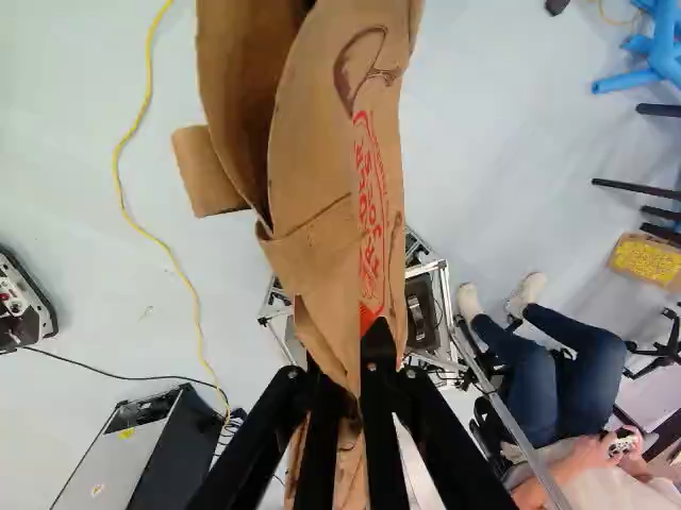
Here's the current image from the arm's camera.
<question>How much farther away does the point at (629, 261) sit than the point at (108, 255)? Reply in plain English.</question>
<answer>The depth of the point at (629, 261) exceeds that of the point at (108, 255) by 28.2 centimetres.</answer>
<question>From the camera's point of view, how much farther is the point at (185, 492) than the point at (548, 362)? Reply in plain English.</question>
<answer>The depth of the point at (185, 492) minus the depth of the point at (548, 362) comes out to 29.0 centimetres.</answer>
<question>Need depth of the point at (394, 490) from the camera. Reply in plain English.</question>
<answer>From the lens, the point at (394, 490) is about 7.9 centimetres away.</answer>
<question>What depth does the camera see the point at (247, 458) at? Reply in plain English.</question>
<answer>Looking through the camera, the point at (247, 458) is about 8.8 centimetres away.</answer>
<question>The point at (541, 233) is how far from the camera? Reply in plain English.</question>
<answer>The point at (541, 233) sits 131.9 centimetres from the camera.</answer>
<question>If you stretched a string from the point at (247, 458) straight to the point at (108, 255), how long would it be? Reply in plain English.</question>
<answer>The straight-line distance between the point at (247, 458) and the point at (108, 255) is 145.1 centimetres.</answer>
